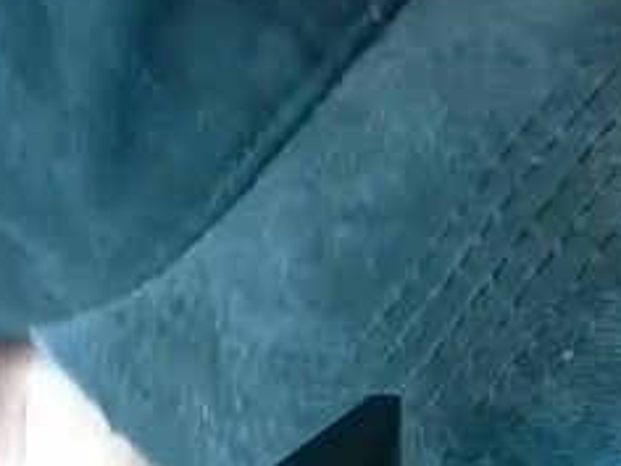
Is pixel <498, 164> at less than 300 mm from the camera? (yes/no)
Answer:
Yes.
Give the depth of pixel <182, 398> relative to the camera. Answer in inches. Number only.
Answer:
6.3
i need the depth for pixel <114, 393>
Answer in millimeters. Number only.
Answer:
175
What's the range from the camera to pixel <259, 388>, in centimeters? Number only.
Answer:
14.8
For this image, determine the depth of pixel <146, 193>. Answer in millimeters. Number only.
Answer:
181
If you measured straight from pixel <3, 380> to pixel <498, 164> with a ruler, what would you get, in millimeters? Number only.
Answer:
145
